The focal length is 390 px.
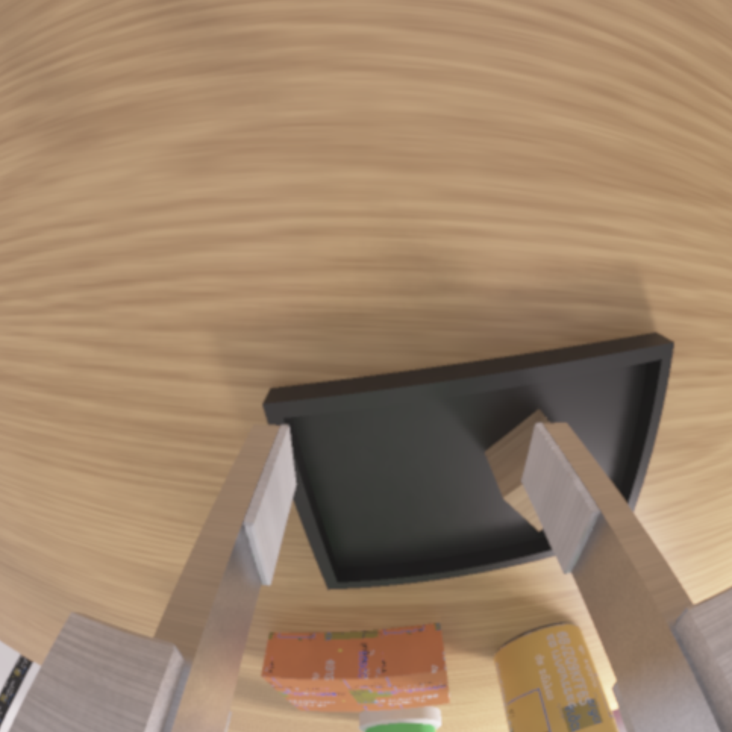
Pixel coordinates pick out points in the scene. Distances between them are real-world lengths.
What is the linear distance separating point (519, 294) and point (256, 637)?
281 mm

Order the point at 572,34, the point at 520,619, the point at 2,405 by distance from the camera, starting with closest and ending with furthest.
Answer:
the point at 572,34 < the point at 2,405 < the point at 520,619

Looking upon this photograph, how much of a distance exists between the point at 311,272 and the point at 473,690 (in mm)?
405

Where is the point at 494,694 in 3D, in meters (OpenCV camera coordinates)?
(0.133, 0.351, 0.294)

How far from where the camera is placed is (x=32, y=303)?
5.24 inches

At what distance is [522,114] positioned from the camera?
105 mm

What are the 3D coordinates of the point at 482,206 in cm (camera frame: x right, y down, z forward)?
(3.9, -5.3, 11.9)

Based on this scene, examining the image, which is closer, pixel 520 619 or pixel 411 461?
pixel 411 461

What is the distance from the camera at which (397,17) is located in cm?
9.2

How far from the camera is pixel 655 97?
9.6 centimetres

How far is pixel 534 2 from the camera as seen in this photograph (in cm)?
8.5

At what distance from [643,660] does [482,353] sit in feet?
0.38

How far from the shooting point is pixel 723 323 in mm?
132

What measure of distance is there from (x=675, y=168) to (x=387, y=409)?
155mm

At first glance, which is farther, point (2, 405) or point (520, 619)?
point (520, 619)

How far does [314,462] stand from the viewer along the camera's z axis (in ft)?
0.52

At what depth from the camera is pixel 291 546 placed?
18.3cm
